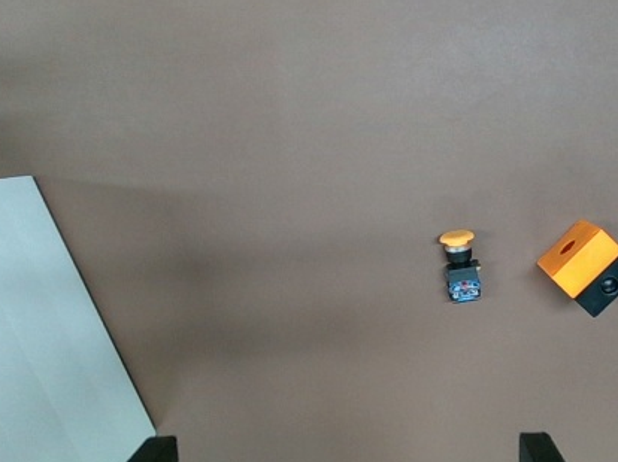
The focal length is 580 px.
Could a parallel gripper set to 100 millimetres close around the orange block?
yes
